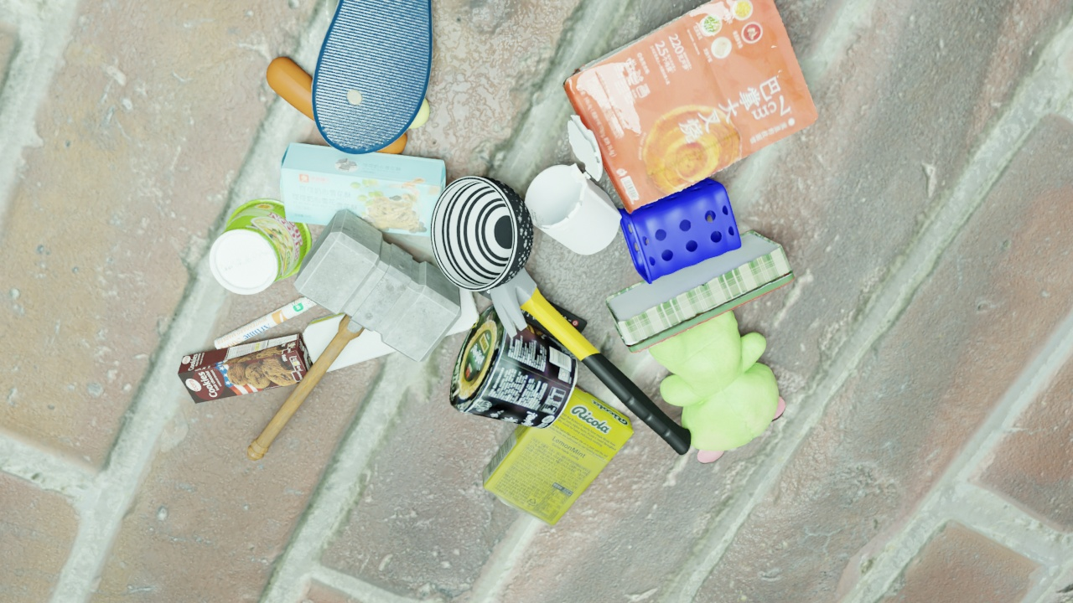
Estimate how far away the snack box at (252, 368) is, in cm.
92.2
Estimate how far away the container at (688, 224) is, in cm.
89.1
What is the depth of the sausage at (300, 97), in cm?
84.1
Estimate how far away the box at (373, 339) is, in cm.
92.5
